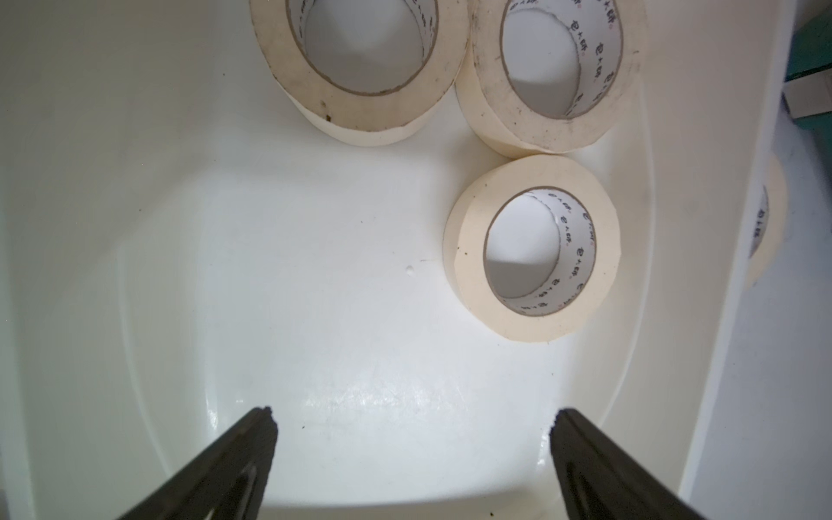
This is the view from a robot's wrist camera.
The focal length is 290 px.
what's the forward distance to the masking-tape roll @ x=550, y=313 from the fingertips along the gripper's pointing direction
Use mm.
Answer: 100
If I wanted my jaws lined up with the masking-tape roll @ x=550, y=313, how far would I slide sideways? Use mm.
Answer: 93 right
